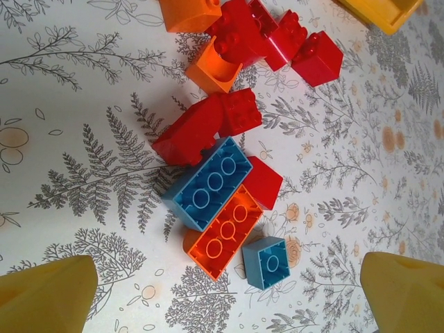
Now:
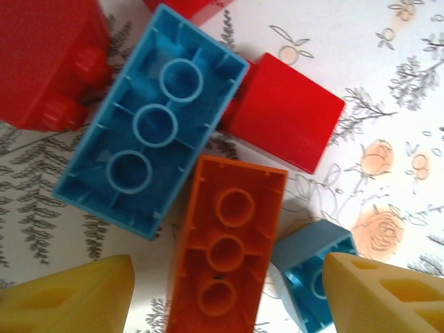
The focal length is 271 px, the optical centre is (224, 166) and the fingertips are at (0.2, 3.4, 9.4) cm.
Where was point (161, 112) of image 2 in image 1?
[218, 176]
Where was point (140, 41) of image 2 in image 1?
[218, 148]
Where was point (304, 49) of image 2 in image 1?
[269, 154]
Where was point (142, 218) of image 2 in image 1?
[201, 221]
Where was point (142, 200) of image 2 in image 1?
[203, 213]
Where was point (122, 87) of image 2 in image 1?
[208, 162]
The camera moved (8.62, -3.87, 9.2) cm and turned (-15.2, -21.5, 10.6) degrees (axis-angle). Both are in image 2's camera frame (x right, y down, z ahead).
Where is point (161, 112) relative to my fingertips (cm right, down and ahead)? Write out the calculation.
In image 1: (218, 176)
Lens distortion: small
Without the rotation = (218, 176) rotated by (15.2, 21.5, -10.6) degrees = (320, 92)
Parallax in x = 320 - 161 = 159 px
Pixels from centre = 320 - 224 = 96 px
Depth = (focal length * move right - pixels from centre * move ahead) / parallax = (271 * 8.62 - 96 * 9.2) / 159 = (2336.02 - 883.2) / 159 = 1452.82 / 159 = 9.1 cm
Right of the camera = (x - centre x) * depth / focal length = (161 - 224) * 9.1 / 271 = -2.1 cm
Down from the camera = (y - centre y) * depth / focal length = (112 - 166) * 9.1 / 271 = -1.8 cm
From the fingertips = (right, down, depth) - fingertips = (-2.1, -1.8, 9.1) - (0.2, 3.4, 9.4) = (-2.3, -5.2, -0.3) cm
If I closed now, would that point be between the fingertips? no
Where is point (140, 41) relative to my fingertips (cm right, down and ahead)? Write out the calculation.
In image 1: (218, 148)
Lens distortion: small
Without the rotation = (218, 148) rotated by (15.2, 21.5, -10.6) degrees = (316, 60)
Parallax in x = 316 - 140 = 176 px
Pixels from centre = 316 - 224 = 92 px
Depth = (focal length * move right - pixels from centre * move ahead) / parallax = (271 * 8.62 - 92 * 9.2) / 176 = (2336.02 - 846.4) / 176 = 1489.62 / 176 = 8.5 cm
Right of the camera = (x - centre x) * depth / focal length = (140 - 224) * 8.5 / 271 = -2.6 cm
Down from the camera = (y - centre y) * depth / focal length = (41 - 166) * 8.5 / 271 = -3.9 cm
From the fingertips = (right, down, depth) - fingertips = (-2.6, -3.9, 8.5) - (0.2, 3.4, 9.4) = (-2.8, -7.3, -0.9) cm
If I closed now, would that point be between the fingertips? no
